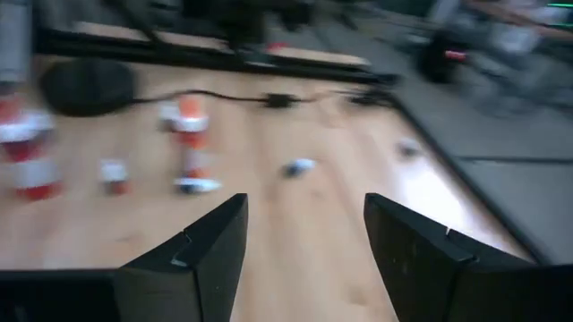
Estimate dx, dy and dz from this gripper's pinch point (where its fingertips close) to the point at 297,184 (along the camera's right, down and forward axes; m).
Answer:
(0.007, 0.018, 0.314)

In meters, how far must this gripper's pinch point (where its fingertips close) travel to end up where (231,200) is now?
0.031

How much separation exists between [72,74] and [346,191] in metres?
0.477

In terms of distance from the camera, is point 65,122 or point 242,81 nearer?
point 65,122

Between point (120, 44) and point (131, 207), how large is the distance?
1.417 feet

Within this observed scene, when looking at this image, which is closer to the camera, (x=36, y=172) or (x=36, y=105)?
(x=36, y=172)

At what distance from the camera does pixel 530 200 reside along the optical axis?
2.068 meters

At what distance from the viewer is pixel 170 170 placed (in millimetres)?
393

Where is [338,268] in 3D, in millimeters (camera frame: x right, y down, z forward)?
(61, 126, 334)

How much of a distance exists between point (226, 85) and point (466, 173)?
19.19 inches

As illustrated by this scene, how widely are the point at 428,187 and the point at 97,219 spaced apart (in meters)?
0.474

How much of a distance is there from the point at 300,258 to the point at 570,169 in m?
3.322

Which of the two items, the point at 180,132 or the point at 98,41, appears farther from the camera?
the point at 98,41

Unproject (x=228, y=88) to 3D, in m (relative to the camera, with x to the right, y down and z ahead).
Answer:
(-0.114, -0.142, 0.587)

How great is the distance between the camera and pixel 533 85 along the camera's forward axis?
3274 mm

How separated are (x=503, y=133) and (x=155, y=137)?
10.835 ft

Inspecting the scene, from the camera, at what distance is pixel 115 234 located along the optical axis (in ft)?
1.009

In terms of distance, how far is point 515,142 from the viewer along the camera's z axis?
8.888ft

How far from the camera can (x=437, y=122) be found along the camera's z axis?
2690mm

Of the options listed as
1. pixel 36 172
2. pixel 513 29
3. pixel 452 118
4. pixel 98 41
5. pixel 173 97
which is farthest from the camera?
pixel 513 29

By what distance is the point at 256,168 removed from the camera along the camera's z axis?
1.417 feet

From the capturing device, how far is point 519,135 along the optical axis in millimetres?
2848

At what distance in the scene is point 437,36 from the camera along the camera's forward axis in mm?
3420

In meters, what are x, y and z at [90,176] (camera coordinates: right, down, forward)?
(-0.241, 0.022, 0.358)

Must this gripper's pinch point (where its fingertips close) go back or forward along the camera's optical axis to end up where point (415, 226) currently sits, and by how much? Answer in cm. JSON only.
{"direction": "back", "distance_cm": 3.0}

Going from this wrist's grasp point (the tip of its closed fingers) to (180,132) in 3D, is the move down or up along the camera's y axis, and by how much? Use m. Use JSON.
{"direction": "up", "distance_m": 0.049}

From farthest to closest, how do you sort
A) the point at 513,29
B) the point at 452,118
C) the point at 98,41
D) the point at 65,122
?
1. the point at 513,29
2. the point at 452,118
3. the point at 98,41
4. the point at 65,122
